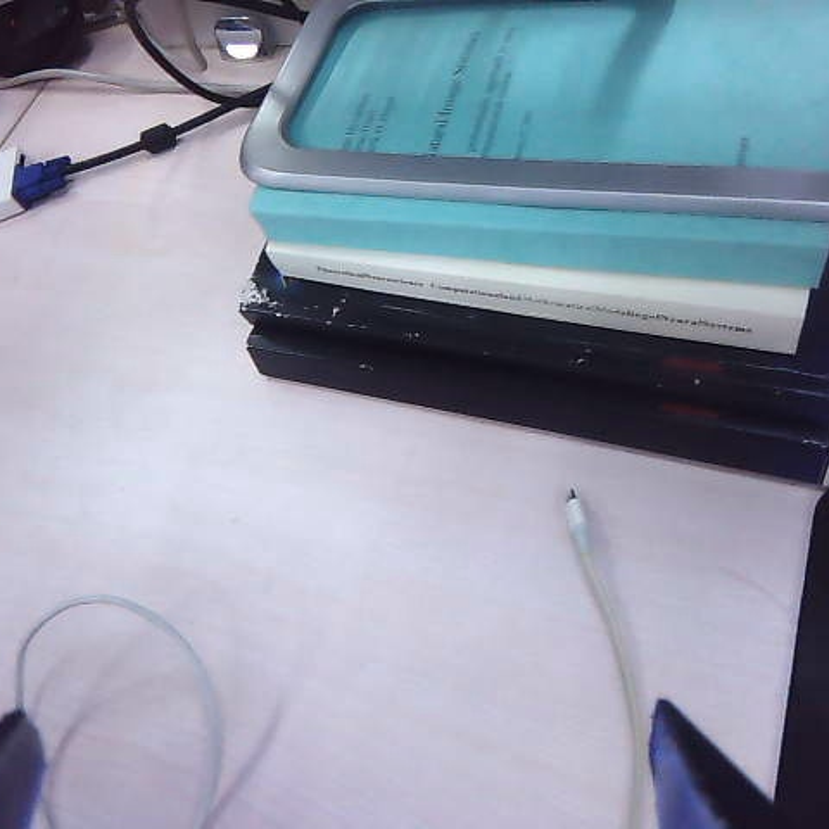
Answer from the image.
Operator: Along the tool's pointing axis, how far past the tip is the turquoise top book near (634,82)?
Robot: 31.1 centimeters.
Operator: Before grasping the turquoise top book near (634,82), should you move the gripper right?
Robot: Yep.
